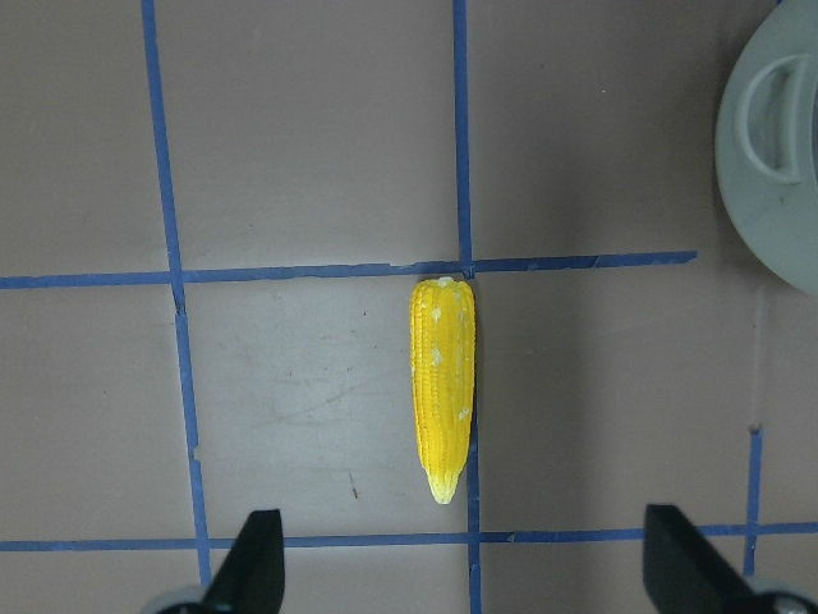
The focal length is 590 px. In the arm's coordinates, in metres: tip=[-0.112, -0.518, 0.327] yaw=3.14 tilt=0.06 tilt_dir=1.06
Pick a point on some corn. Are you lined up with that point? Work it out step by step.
Corn: pixel (441, 310)
Spot straight below the gripper: (439, 329)
Gap right in the picture ≈ 0.002 m
Gap up in the picture ≈ 0.014 m
Picture right, in the arm's axes = (cos(yaw), sin(yaw)) = (cos(3.14), sin(3.14)) = (-1.000, 0.002)
Picture up, in the arm's axes = (-sin(yaw), cos(yaw)) = (-0.002, -1.000)
Move = gap right · picture right + gap up · picture up = 0.002 · (-1.000, 0.002) + 0.014 · (-0.002, -1.000) = (-0.002, -0.014) m
Goal = tip + move = (-0.112, -0.518) + (-0.002, -0.014) = (-0.114, -0.532) m
Length of the move = √((-0.002)² + (-0.014)²) = 0.014 m
Lined up (within 0.02 m)? 0.014 < 0.02, so yes
